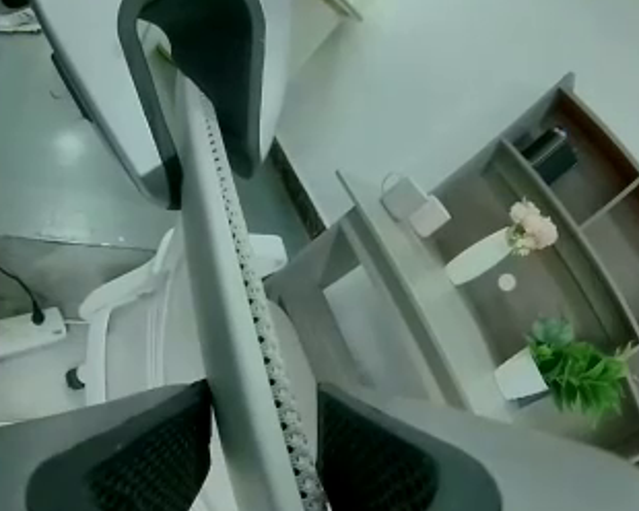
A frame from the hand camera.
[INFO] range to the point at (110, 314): 45.8 centimeters
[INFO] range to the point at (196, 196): 11.4 centimeters
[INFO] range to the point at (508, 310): 87.4 centimeters
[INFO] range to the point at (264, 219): 118.9 centimeters
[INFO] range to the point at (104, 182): 71.1 centimeters
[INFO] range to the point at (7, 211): 47.0 centimeters
